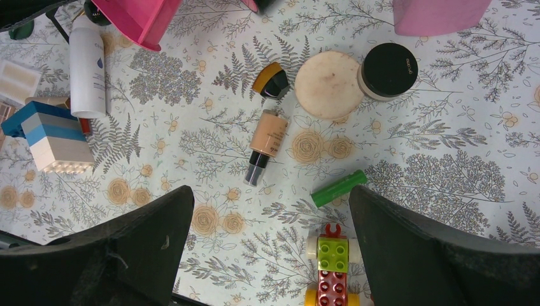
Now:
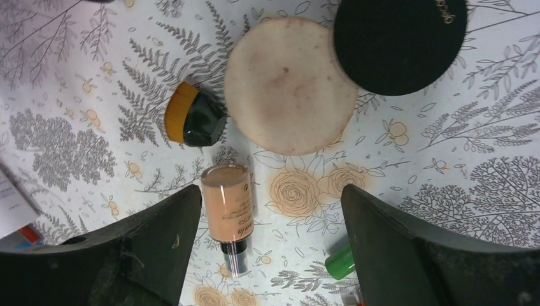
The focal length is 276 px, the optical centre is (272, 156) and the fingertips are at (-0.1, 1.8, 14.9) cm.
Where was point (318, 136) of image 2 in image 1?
[336, 111]
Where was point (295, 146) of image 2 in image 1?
[323, 113]
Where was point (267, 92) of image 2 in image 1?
[319, 82]
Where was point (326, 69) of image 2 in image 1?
[352, 80]
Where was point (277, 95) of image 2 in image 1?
[323, 84]
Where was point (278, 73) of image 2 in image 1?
[329, 75]
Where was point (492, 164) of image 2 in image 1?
[417, 157]
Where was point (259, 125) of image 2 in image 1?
[308, 96]
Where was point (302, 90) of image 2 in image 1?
[337, 86]
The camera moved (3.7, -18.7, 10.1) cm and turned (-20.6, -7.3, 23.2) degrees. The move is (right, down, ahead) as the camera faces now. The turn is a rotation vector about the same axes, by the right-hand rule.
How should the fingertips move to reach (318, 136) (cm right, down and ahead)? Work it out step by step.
Match in image 1: (336, 111)
Lens distortion: small
With the camera's turn undone = (336, 111) rotated by (20.6, 7.3, -23.2) degrees = (337, -40)
Parallax in y = -40 - 136 = -176 px
Pixels from centre = -40 - 156 = -196 px
Depth = (focal length · move down - pixels from centre · move ahead) / parallax = (276 · (-18.7) - (-196) · 10.1) / (-176) = (-5161.2 - (-1979.6)) / (-176) = -3181.6 / (-176) = 18.1 cm
Right of the camera = (x - centre x) · depth / focal length = (318 - 272) · 18.1 / 276 = 3.0 cm
Down from the camera = (y - centre y) · depth / focal length = (136 - 156) · 18.1 / 276 = -1.3 cm
Offset = (right, down, depth) - fingertips = (3.0, -1.3, 18.1) - (-0.1, 1.8, 14.9) = (3.1, -3.1, 3.2) cm
Between the fingers? no
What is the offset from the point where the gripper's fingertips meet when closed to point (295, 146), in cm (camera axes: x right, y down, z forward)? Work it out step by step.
Match in image 1: (323, 113)
Lens distortion: small
With the camera's turn undone = (323, 113) rotated by (20.6, 7.3, -23.2) degrees = (323, -29)
Parallax in y = -29 - 146 = -175 px
Pixels from centre = -29 - 156 = -185 px
Depth = (focal length · move down - pixels from centre · move ahead) / parallax = (276 · (-18.7) - (-185) · 10.1) / (-175) = (-5161.2 - (-1868.5)) / (-175) = -3292.7 / (-175) = 18.8 cm
Right of the camera = (x - centre x) · depth / focal length = (295 - 272) · 18.8 / 276 = 1.6 cm
Down from the camera = (y - centre y) · depth / focal length = (146 - 156) · 18.8 / 276 = -0.7 cm
Offset = (right, down, depth) - fingertips = (1.6, -0.7, 18.8) - (-0.1, 1.8, 14.9) = (1.7, -2.5, 3.9) cm
Between the fingers? no
